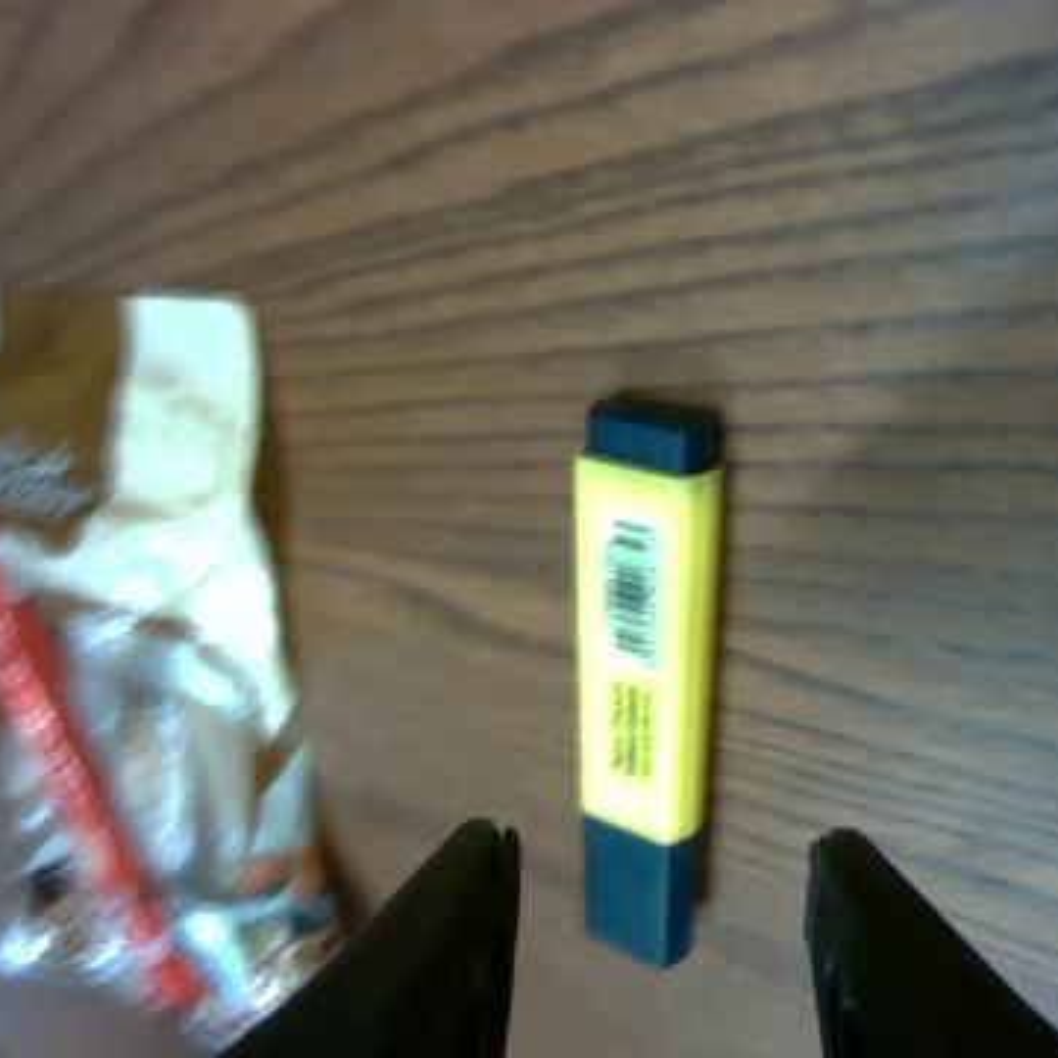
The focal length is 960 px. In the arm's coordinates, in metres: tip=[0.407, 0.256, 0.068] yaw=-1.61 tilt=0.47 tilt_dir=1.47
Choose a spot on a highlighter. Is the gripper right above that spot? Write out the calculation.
Highlighter: at (650, 480)
Going straight down, the gripper lands at: (878, 580)
Gap right in the image ≈ -0.036 m
Gap up in the image ≈ 0.016 m
Image right, in the arm's axes = (cos(yaw), sin(yaw)) = (cos(-1.61), sin(-1.61)) = (-0.039, -0.999)
Image up, in the arm's axes = (-sin(yaw), cos(yaw)) = (0.999, -0.039)
Move = gap right * image right + gap up * image up = -0.036 * (-0.039, -0.999) + 0.016 * (0.999, -0.039) = (0.017, 0.035) m
Goal = tip + move = (0.407, 0.256) + (0.017, 0.035) = (0.424, 0.291) m
Distance to move = sqrt(0.017^2 + 0.035^2) = 0.039 m
Lined up (within 0.02 m)? 0.039 >= 0.02, so no
